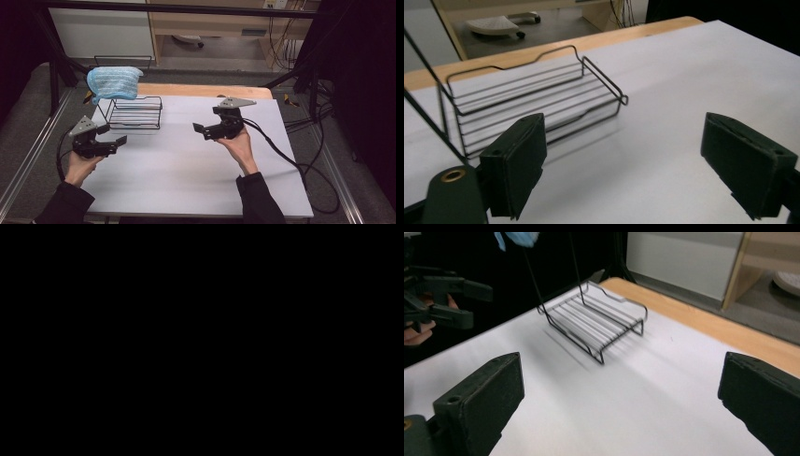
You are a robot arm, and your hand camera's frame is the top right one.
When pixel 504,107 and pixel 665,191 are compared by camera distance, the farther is pixel 504,107.
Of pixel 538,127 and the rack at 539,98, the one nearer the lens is pixel 538,127.
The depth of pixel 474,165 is 23 cm.
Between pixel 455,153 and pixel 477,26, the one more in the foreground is pixel 455,153.
